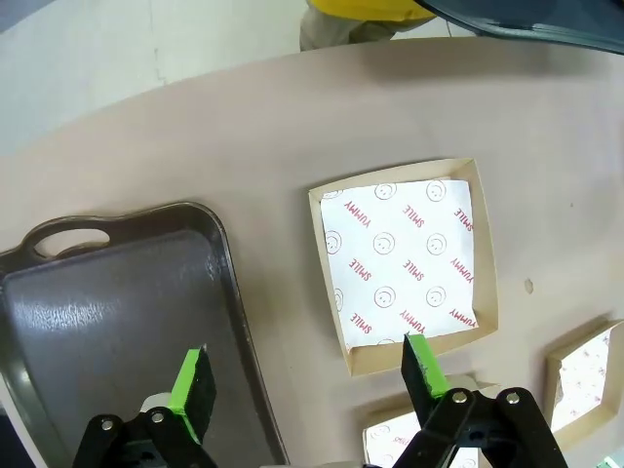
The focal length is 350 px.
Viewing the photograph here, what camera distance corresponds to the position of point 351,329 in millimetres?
279

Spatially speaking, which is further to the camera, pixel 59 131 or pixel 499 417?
pixel 59 131

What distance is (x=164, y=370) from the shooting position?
10.70 inches

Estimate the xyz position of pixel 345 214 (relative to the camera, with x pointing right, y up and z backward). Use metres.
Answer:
(0.027, 0.019, -0.273)

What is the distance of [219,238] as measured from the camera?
0.804ft

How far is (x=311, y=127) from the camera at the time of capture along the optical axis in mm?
268

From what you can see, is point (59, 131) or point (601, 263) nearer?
point (59, 131)

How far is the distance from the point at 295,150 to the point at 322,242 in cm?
7.4

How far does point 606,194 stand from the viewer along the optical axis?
0.286 m

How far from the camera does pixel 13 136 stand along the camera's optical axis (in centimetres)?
102.4

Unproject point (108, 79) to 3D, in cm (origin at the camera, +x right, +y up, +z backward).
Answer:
(-72.9, 57.2, -103.3)

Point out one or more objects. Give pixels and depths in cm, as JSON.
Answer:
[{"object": "tan desk", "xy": [273, 127], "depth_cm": 26.7}, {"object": "empty box", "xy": [409, 263], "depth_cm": 27.9}]

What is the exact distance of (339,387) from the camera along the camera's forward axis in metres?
0.284

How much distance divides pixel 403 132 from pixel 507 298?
0.177 m

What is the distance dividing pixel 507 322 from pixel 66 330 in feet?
1.351

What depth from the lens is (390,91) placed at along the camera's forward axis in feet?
0.881

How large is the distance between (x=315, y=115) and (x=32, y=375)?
0.383 meters

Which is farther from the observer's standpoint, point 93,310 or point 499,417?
point 93,310
